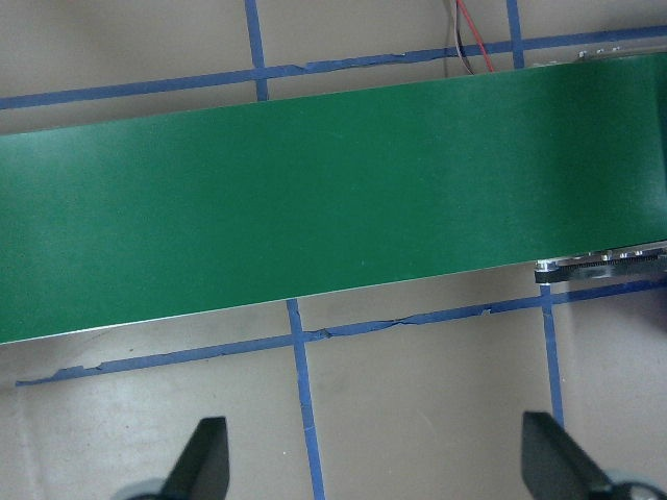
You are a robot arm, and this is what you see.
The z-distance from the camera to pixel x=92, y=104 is 41.7 cm.
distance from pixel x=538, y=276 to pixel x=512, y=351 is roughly 8.2 cm
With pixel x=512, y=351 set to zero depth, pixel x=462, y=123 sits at -8.4 cm.
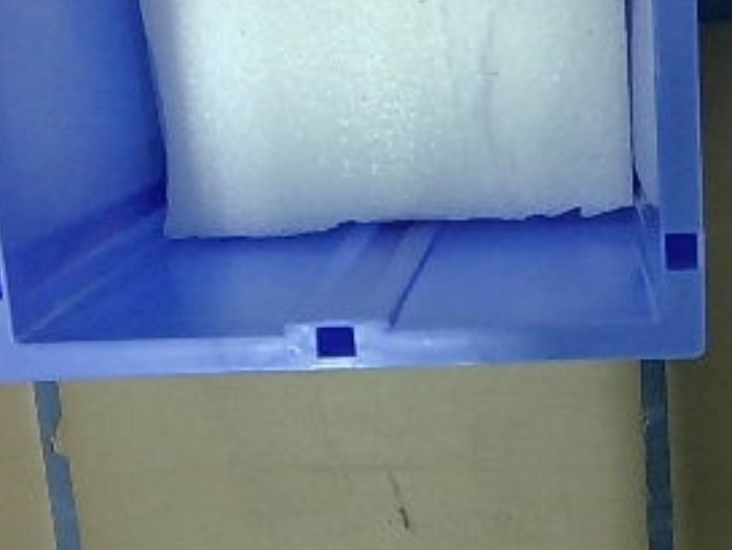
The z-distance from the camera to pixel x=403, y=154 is 42.8 cm.
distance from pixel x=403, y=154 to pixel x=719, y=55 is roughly 12.1 cm
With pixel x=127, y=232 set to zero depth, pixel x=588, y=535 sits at 6.5 cm.
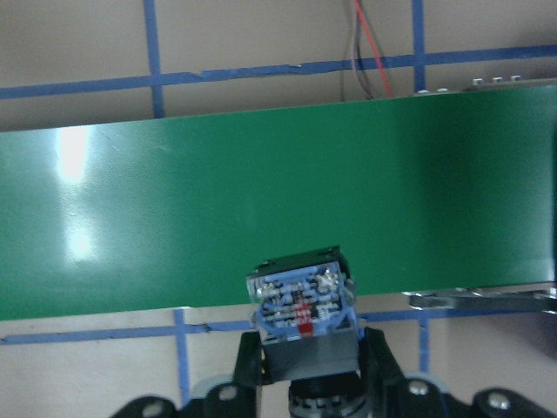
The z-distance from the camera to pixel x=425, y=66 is 36.2 cm.
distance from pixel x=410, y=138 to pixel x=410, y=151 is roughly 0.9 cm
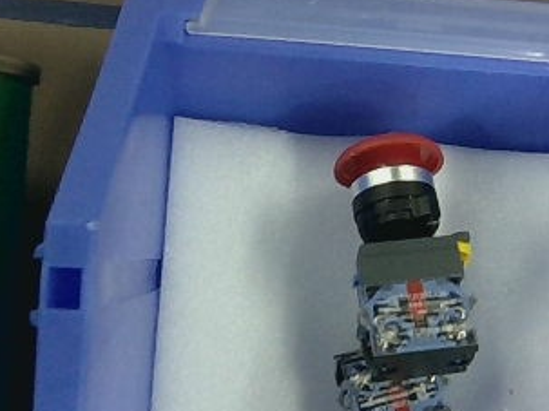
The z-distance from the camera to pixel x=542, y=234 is 31.1 cm.
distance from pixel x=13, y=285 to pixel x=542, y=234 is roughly 18.9 cm
